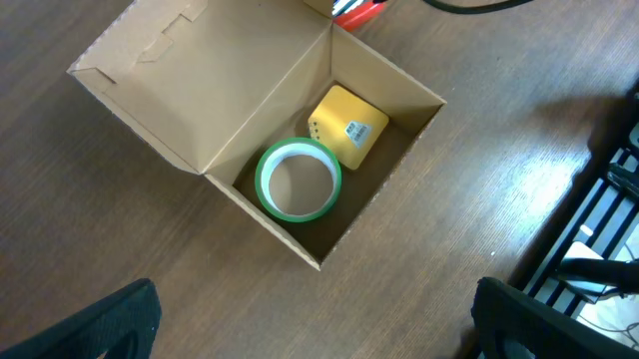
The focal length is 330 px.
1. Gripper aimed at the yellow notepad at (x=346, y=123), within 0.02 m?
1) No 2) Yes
1
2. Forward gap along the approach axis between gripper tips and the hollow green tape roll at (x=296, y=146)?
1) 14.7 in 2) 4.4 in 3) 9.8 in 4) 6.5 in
3
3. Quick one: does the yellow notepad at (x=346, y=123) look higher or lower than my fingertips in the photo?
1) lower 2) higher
2
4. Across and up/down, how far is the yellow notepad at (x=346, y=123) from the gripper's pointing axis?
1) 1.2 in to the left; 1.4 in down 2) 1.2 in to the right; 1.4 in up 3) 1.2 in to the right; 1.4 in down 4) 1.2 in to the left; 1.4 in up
3
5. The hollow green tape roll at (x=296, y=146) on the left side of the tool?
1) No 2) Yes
2
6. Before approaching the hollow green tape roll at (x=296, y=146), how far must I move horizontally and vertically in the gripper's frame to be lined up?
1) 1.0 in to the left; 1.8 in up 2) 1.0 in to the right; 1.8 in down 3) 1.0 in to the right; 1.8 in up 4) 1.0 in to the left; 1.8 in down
4
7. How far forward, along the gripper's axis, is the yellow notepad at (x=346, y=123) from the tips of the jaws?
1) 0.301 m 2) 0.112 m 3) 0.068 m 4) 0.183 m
1
